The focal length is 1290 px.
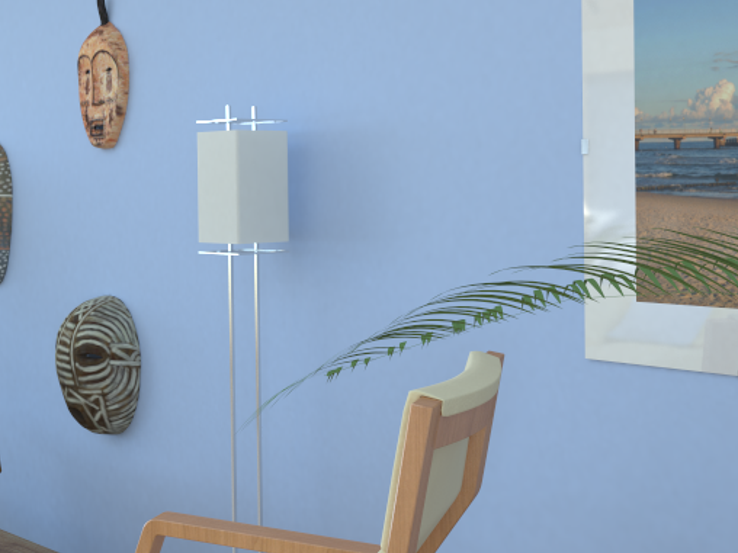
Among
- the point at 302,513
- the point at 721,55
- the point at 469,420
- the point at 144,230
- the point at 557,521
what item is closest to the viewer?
the point at 469,420

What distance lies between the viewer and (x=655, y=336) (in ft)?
9.05

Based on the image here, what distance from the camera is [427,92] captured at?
3.19m

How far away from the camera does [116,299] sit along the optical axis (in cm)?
423

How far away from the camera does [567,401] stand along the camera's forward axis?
2946 mm

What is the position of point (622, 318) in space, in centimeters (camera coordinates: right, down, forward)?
(54, 9, 282)

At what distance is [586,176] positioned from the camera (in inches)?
113

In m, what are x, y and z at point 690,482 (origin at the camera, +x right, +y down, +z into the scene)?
(0.66, 0.42, 2.73)

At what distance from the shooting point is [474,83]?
3082mm

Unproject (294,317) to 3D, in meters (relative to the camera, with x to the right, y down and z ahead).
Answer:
(-0.21, 0.11, 3.61)

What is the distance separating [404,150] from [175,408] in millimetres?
1283

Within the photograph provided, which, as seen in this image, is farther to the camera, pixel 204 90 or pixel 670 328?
pixel 204 90

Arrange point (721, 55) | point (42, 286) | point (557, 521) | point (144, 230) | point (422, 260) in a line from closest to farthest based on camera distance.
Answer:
1. point (721, 55)
2. point (557, 521)
3. point (422, 260)
4. point (144, 230)
5. point (42, 286)

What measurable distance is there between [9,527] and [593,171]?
2984 mm

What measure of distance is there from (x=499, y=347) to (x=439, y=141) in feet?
1.73

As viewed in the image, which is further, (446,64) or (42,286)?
(42,286)

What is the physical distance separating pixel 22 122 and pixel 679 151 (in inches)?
108

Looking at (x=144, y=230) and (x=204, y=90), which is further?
(x=144, y=230)

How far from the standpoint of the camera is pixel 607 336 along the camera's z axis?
2845mm

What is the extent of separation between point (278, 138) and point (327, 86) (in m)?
0.19

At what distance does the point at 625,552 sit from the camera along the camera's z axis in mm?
2862

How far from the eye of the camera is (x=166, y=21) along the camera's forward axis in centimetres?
397

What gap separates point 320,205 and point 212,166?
0.31 m
